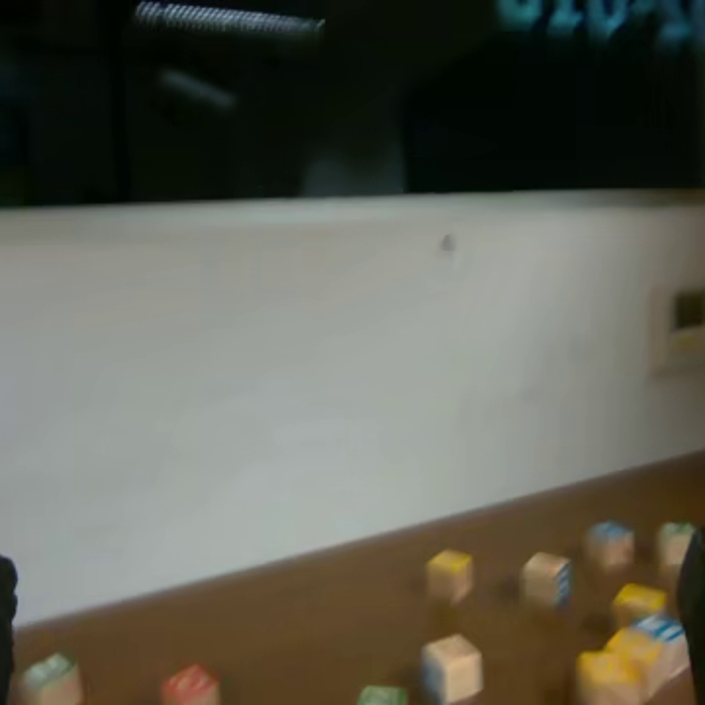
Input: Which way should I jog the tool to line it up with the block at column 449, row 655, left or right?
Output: Looks like right.
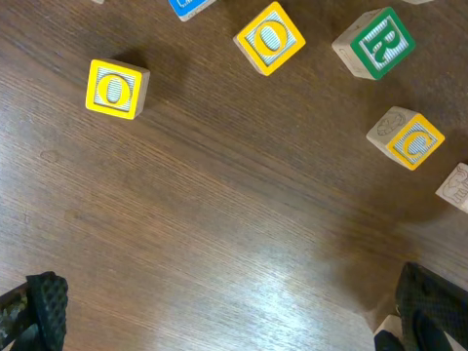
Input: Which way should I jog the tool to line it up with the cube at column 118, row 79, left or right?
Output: Looks like left.
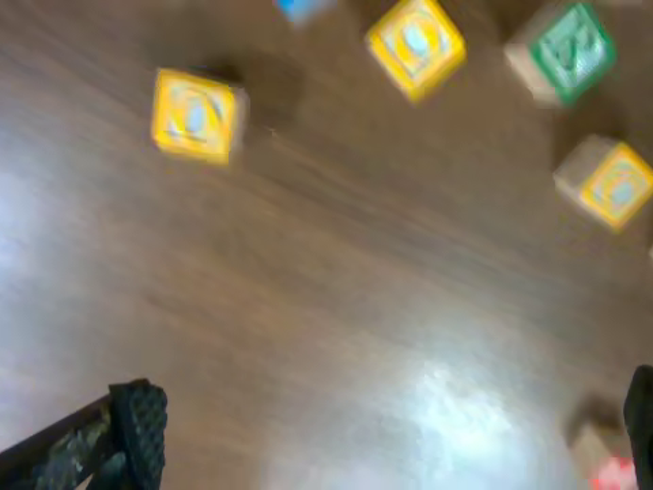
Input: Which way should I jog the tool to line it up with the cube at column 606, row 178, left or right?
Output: Looks like right.
